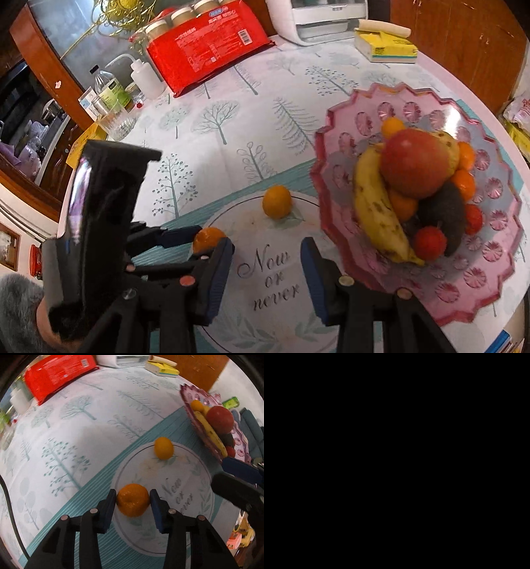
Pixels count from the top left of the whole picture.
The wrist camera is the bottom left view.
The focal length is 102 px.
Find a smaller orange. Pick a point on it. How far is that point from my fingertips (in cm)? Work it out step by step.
Where the fingertips would meet: pixel (131, 493), depth ≈ 13.1 cm
Smaller orange: pixel (164, 448), depth ≈ 14.0 cm
Forward = object depth - fingertip depth = 14.0 - 13.1 = 0.9 cm
Right of the fingertips ≈ 4.7 cm
Down from the fingertips ≈ -6.1 cm
Straight-line distance = √(forward² + right² + down²) = √(0.9² + 4.7² + (-6.1)²) = 7.8 cm
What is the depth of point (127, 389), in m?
0.22
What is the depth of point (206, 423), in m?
0.13
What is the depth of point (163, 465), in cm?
15.9
